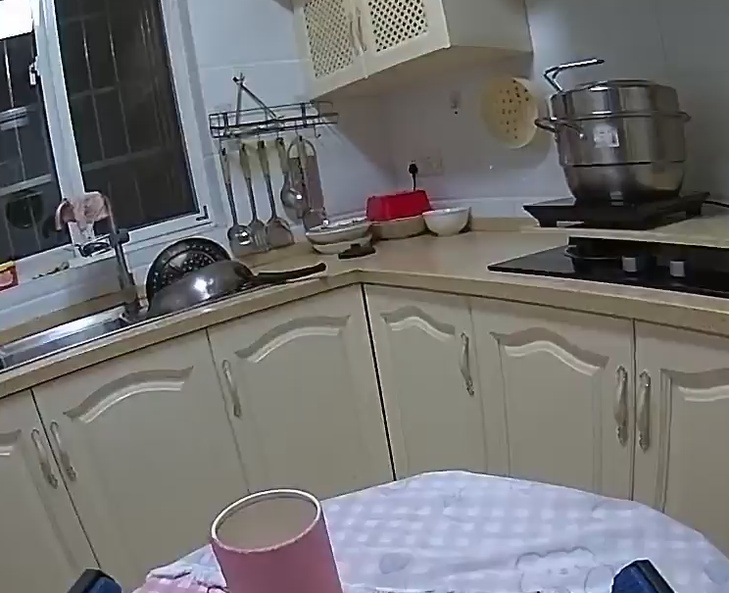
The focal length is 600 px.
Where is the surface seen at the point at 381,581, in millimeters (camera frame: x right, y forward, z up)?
(14, 458, -232)

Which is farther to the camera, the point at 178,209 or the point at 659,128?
the point at 178,209

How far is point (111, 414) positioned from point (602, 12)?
1.553 metres

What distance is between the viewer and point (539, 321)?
1.098m

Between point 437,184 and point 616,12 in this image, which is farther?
point 437,184

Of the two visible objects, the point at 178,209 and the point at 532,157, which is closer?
the point at 532,157

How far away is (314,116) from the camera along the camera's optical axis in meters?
2.091

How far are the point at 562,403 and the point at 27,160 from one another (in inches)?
66.05

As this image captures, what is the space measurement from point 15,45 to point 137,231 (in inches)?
30.71

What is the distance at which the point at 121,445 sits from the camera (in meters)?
1.265

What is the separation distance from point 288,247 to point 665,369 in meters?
1.418

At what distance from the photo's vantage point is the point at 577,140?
1149 mm

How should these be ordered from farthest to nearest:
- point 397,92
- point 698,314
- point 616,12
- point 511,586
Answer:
point 397,92 → point 616,12 → point 698,314 → point 511,586

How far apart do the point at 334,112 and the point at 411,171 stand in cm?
35.3

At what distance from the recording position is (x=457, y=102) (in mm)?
1909

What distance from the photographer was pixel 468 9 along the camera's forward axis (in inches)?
57.57

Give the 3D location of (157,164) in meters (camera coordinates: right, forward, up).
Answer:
(-0.682, 1.913, 0.458)

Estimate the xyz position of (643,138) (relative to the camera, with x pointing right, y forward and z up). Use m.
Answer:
(0.535, 1.070, 0.325)

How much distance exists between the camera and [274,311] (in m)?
1.459

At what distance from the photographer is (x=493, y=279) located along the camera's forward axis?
1.180 meters

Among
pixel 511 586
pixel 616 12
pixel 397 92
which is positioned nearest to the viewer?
pixel 511 586

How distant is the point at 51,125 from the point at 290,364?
1.112 metres

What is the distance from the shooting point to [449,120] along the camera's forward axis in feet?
6.436
